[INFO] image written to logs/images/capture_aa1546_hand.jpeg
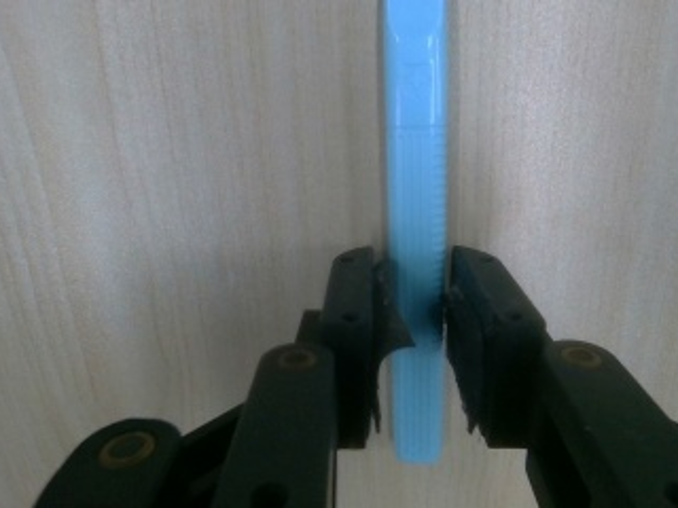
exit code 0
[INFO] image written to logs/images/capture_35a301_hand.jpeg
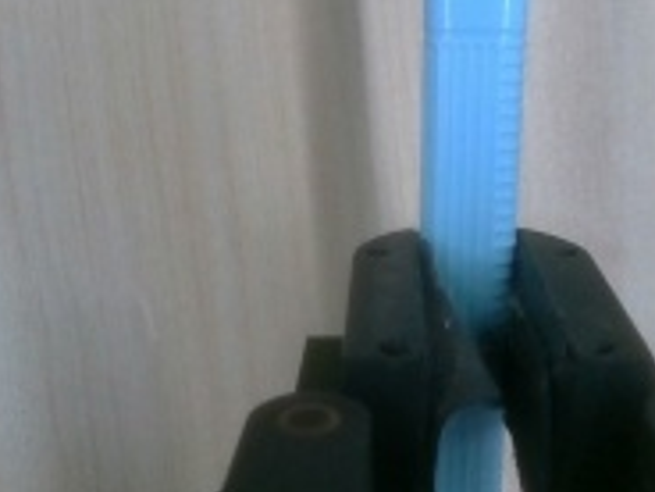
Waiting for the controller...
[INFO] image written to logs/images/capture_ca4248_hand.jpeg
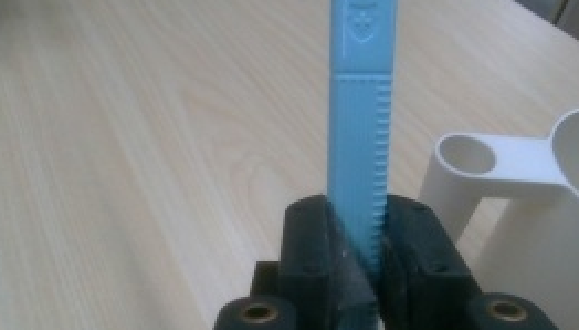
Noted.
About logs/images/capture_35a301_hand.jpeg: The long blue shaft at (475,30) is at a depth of 0.086 meters.
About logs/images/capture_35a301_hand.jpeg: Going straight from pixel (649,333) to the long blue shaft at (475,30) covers 0.100 meters.
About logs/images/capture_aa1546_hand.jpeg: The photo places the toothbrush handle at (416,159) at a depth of 0.101 meters.
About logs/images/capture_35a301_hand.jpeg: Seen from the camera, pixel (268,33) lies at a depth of 0.153 meters.
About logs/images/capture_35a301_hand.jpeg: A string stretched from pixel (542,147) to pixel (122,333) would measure 0.094 meters.
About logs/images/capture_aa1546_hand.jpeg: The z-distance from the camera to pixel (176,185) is 0.112 meters.
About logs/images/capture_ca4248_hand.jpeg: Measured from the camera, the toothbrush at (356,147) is 0.091 meters away.
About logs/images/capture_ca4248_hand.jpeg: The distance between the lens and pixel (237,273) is 0.236 meters.
